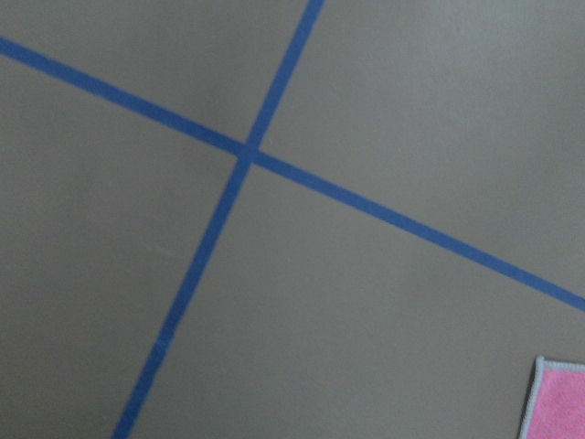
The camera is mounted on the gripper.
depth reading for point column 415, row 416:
12.3 inches
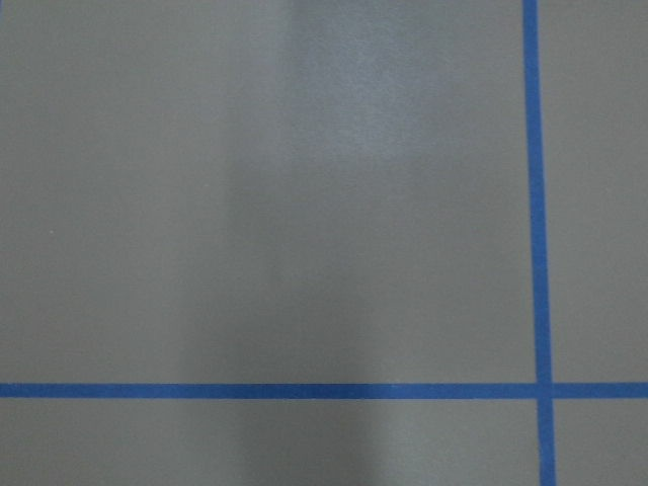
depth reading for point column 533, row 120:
12.3 inches
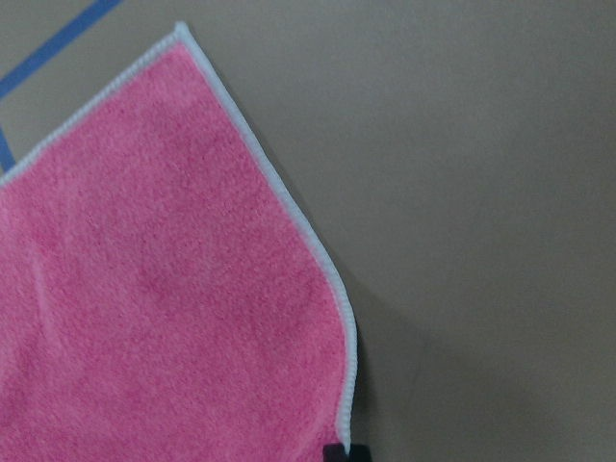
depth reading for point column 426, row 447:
7.9 inches
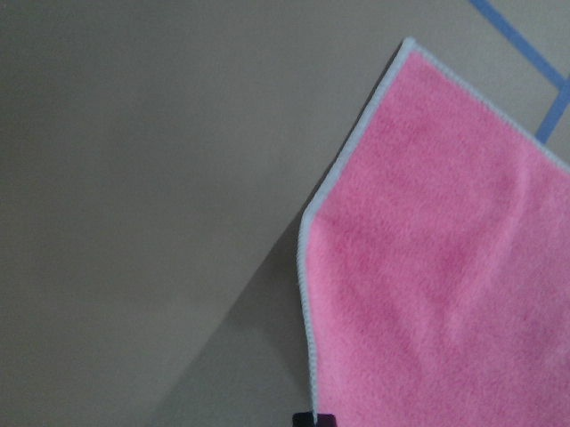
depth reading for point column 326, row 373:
9.0 inches
